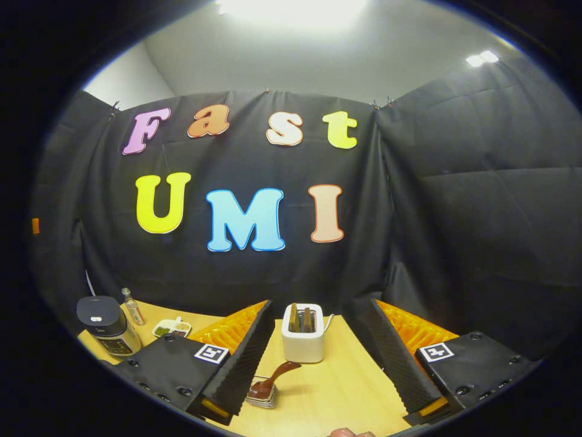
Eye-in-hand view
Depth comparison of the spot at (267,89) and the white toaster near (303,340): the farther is the spot at (267,89).
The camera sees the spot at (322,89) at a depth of 1050 mm.
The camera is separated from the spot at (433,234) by 645 mm.
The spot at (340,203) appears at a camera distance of 935 mm.
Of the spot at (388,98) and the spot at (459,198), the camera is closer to the spot at (459,198).
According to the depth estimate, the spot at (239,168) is 863 mm from the camera.
